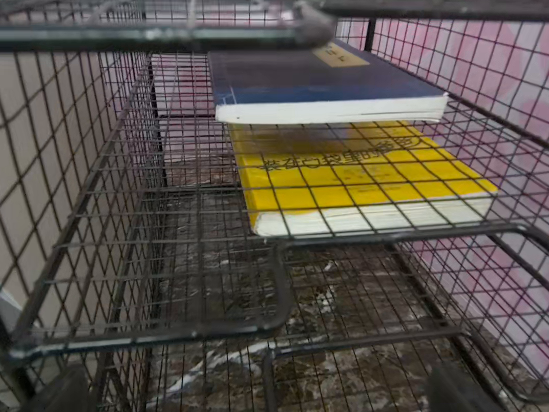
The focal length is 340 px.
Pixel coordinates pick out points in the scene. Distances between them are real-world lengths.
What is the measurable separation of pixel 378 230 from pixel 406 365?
4.28 inches

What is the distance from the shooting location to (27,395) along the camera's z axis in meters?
0.08

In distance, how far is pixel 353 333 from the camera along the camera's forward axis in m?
0.26

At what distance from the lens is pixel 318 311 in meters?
0.28

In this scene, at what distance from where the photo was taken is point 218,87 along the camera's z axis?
0.20 meters

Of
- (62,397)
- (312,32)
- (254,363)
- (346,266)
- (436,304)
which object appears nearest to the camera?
(312,32)

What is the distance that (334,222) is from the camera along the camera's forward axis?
7.44 inches

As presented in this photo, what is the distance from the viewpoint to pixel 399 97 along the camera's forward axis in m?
0.19

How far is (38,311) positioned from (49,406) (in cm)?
2.0

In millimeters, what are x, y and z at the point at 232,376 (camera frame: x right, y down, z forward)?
(-28, 105, 233)

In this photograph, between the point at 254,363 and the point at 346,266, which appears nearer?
the point at 254,363

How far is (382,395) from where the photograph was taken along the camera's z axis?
0.23 m

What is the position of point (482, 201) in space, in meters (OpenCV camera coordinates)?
(0.120, -0.003, 0.206)

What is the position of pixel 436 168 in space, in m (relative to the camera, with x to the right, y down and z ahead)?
(0.103, -0.023, 0.224)

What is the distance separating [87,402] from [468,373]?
0.24 meters

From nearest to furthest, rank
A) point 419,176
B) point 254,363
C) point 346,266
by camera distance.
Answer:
point 419,176 < point 254,363 < point 346,266

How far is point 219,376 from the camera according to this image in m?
0.23

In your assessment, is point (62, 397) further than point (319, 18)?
Yes

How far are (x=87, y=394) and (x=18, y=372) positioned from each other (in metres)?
0.02

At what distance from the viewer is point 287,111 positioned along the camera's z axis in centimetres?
17.8

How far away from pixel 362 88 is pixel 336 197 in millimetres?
62

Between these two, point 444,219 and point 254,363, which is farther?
point 254,363

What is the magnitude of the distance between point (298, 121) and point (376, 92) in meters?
0.05
